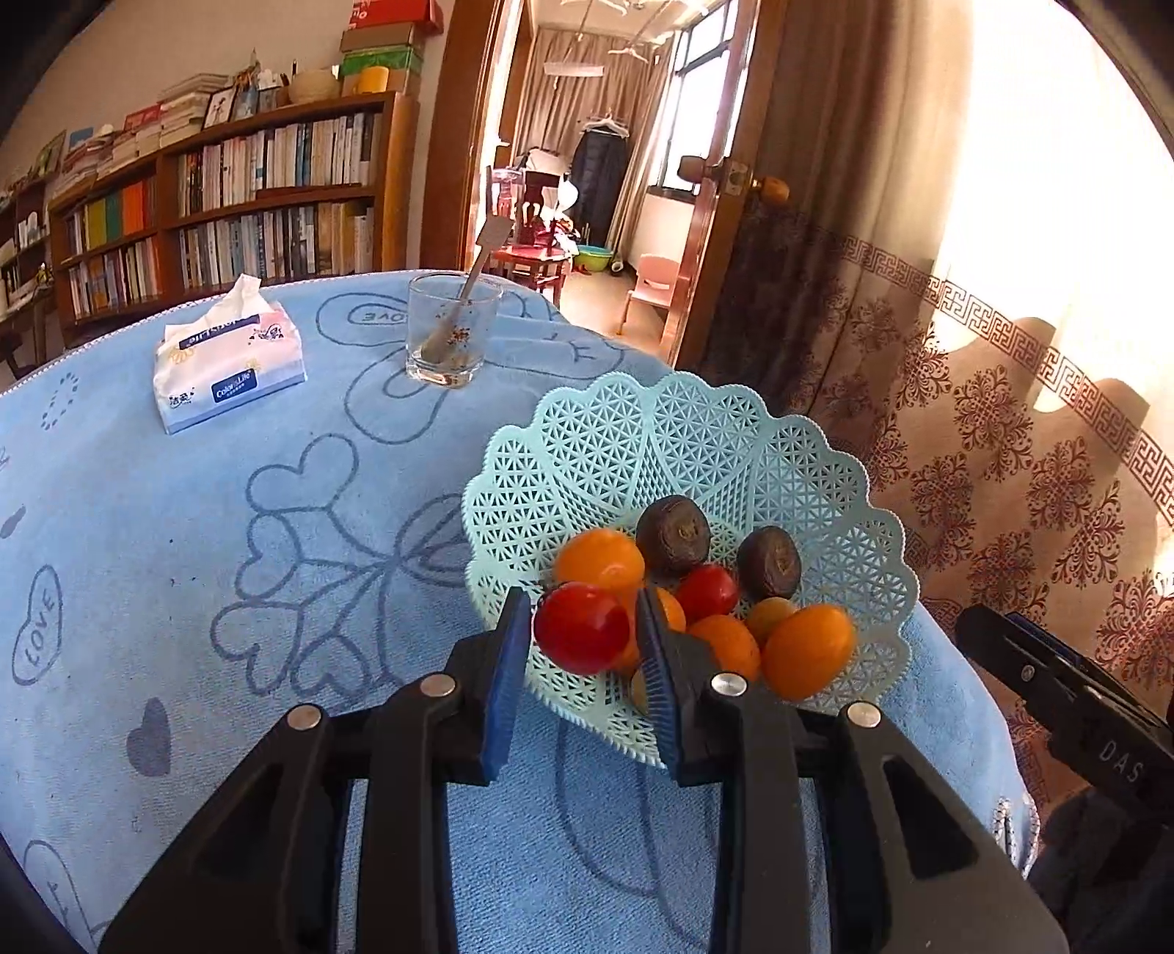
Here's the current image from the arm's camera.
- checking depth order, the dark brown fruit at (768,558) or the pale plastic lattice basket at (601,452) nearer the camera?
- The dark brown fruit.
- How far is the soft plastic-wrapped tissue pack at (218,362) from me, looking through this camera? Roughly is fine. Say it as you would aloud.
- Twenty-four centimetres.
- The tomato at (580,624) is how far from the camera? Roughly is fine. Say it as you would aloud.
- Eleven centimetres.
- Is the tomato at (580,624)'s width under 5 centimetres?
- Yes.
